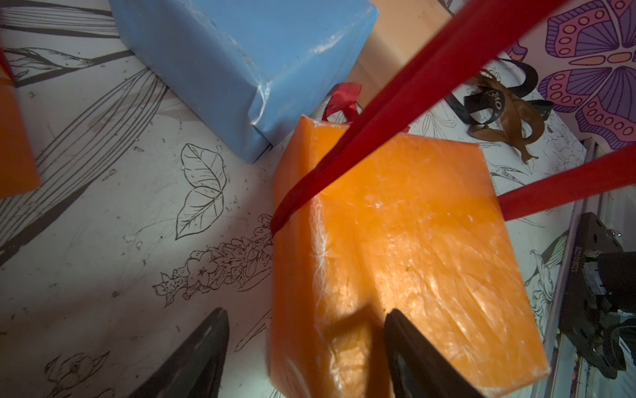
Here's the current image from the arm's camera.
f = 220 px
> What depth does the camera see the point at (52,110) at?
Somewhere near 0.144 m.
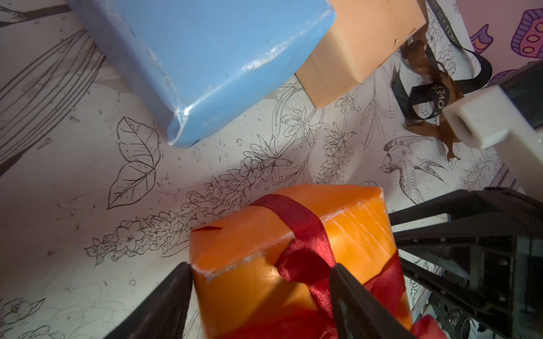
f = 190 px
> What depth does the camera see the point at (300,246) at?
Somewhere near 0.105 m.
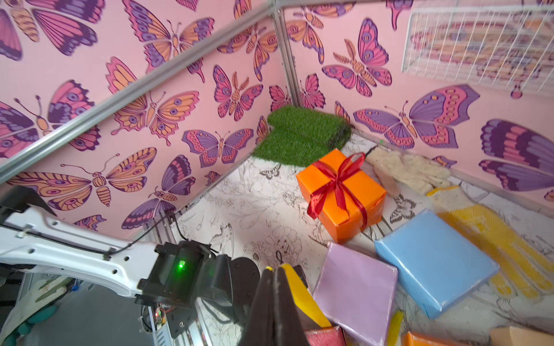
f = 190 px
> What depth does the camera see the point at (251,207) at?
Somewhere near 0.657 m.
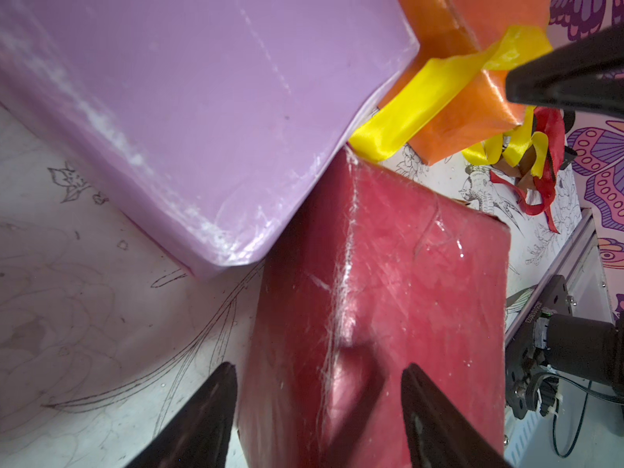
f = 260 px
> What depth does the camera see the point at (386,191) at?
Somewhere near 0.106 m.
